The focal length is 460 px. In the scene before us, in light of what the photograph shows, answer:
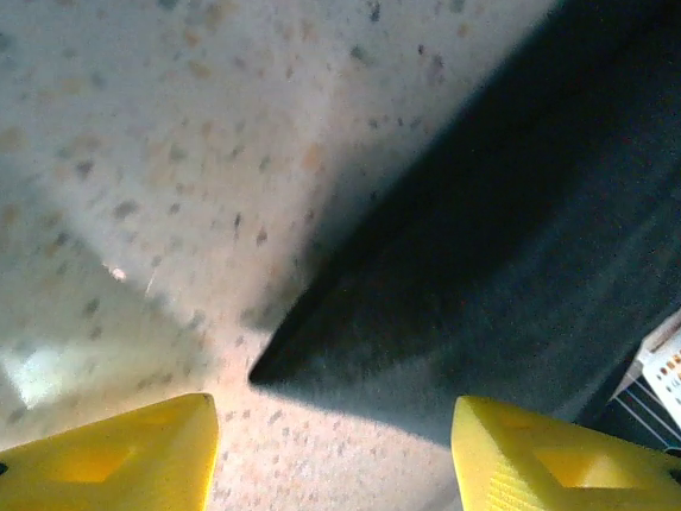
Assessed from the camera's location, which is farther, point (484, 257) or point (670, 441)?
point (670, 441)

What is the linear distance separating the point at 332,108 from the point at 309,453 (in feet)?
0.422

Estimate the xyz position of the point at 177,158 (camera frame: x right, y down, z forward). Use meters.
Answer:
(-0.022, -0.013, 0.062)

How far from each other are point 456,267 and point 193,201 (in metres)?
0.057

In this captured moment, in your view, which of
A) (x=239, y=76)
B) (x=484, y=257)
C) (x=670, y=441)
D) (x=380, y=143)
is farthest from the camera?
(x=670, y=441)

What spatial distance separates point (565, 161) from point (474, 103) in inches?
1.01

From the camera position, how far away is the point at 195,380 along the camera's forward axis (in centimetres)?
9.8

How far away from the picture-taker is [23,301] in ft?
0.208

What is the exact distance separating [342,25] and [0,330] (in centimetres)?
6.5

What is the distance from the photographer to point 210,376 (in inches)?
3.91

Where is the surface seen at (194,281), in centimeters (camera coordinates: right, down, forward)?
(-2.5, 0.4, 7.9)

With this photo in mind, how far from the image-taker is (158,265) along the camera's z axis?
72 mm

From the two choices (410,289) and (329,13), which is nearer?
(329,13)

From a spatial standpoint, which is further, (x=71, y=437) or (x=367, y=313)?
(x=367, y=313)

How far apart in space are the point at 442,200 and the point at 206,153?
4.9cm

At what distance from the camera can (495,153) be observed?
0.096 m

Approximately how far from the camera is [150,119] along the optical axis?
5.7 centimetres

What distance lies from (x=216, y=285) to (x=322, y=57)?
4.3cm

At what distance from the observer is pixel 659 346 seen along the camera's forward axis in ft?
1.612

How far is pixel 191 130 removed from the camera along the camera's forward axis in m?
0.061

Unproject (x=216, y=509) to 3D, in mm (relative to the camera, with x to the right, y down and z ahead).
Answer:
(-40, 83, 150)

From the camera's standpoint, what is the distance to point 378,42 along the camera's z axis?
0.221ft

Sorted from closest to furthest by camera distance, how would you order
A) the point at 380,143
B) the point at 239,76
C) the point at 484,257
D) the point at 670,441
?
the point at 239,76 < the point at 380,143 < the point at 484,257 < the point at 670,441
